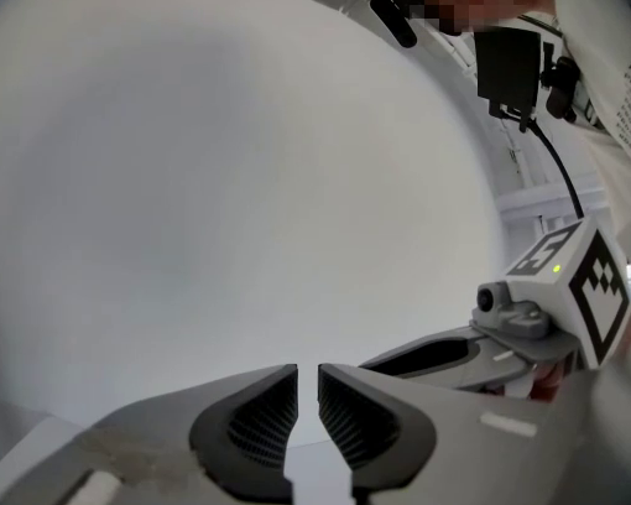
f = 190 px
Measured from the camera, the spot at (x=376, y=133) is 533 mm away.
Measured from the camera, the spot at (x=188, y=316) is 247 mm away.
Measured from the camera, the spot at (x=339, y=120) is 466 mm away.
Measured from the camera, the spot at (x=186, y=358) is 234 mm away.
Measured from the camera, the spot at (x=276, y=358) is 302 mm away.
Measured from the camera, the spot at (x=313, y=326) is 345 mm away.
